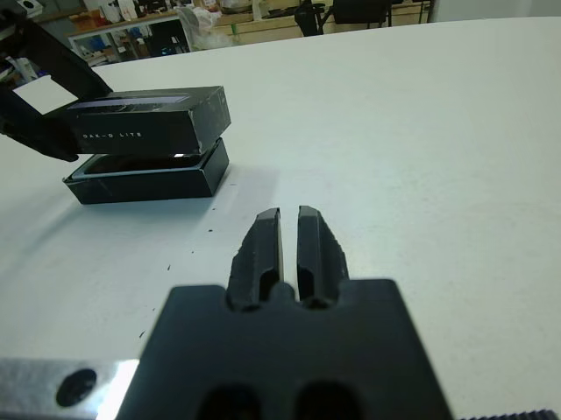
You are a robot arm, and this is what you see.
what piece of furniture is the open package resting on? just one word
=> table
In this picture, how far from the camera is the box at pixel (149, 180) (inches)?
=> Looking through the camera, the box at pixel (149, 180) is about 8.3 in away.
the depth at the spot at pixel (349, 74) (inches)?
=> The image puts the spot at pixel (349, 74) at a depth of 14.8 in.
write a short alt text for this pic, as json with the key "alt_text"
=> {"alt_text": "a black gripper on the left holds the lid of a dark box above its base on a white table, with another gripper in the foreground"}
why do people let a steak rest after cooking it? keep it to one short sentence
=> resting helps the meat hold on to its juices when you slice it.
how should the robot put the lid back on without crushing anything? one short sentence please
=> line its edges up with the base and lower it slowly and level.
